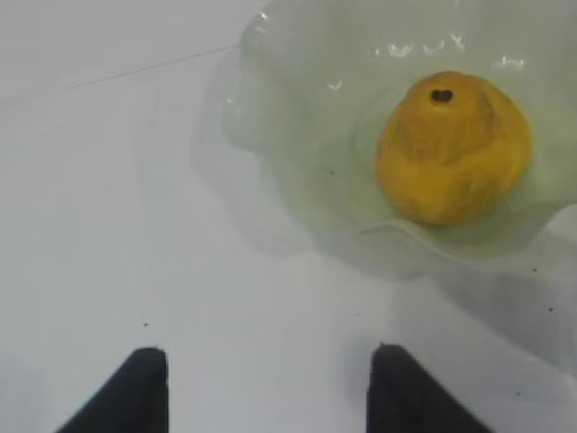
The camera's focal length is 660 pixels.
camera-to-spot at pixel (394,96) minus camera-to-spot at pixel (456,363)?
Answer:
About 3.6 inches
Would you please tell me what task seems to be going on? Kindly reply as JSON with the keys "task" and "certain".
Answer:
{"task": "picking up an object from a dish or placing it there", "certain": false}
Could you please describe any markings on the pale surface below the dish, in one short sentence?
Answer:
The surface is mostly plain, with a few small dark specks scattered on it.
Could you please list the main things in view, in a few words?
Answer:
A yellow fruit-like object, a pale green dish, a white surface and two dark gripper fingers
Under 30 inches from the camera, the pale green plate at (281,53)? Answer yes or no.
Answer:
Yes
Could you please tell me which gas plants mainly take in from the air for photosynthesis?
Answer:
Carbon dioxide
Find the depth of the spot at pixel (549,395).
Answer:
About 11.7 inches
